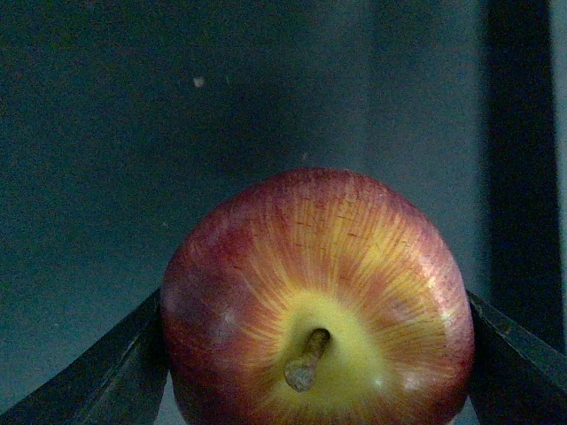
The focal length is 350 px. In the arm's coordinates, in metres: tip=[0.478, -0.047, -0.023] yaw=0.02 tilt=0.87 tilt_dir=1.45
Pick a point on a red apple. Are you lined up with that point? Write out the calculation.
Red apple: pixel (314, 301)
Where the gripper would land if it went straight down: (311, 295)
Gap right in the picture ≈ -0.007 m
Gap up in the picture ≈ -0.005 m
Picture right, in the arm's axes = (cos(yaw), sin(yaw)) = (cos(0.02), sin(0.02)) = (1.000, 0.020)
Picture up, in the arm's axes = (-sin(yaw), cos(yaw)) = (-0.020, 1.000)
Move = gap right × picture right + gap up × picture up = -0.007 × (1.000, 0.020) + (-0.005) × (-0.020, 1.000) = (-0.007, -0.005) m
New position = tip + move = (0.478, -0.047) + (-0.007, -0.005) = (0.471, -0.052) m
Length of the move = √((-0.007)² + (-0.005)²) = 0.009 m
Lined up (within 0.02 m)? 0.009 < 0.02, so yes
